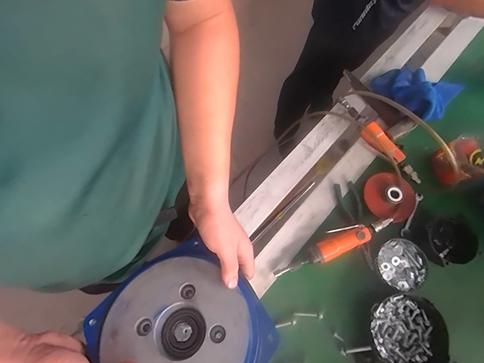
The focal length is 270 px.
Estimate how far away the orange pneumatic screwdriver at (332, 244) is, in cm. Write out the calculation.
Edge pixels: (274, 276), (392, 218)
Actual size across the view ~ 27.6 cm
Size in the image = sqrt((392 - 274)**2 + (276 - 218)**2) = 131 px
Distance = focal length * actual size / size in the image = 270 * 27.6 / 131 = 56.9 cm
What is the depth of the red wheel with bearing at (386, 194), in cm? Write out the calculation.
Edge pixels: (363, 197), (416, 197)
Actual size across the view ~ 11.8 cm
Size in the image = 416 - 363 = 53 px
Distance = focal length * actual size / size in the image = 270 * 11.8 / 53 = 60.1 cm
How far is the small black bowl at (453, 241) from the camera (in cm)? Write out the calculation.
Edge pixels: (422, 243), (478, 243)
Actual size across the view ~ 11.6 cm
Size in the image = 478 - 422 = 56 px
Distance = focal length * actual size / size in the image = 270 * 11.6 / 56 = 55.9 cm
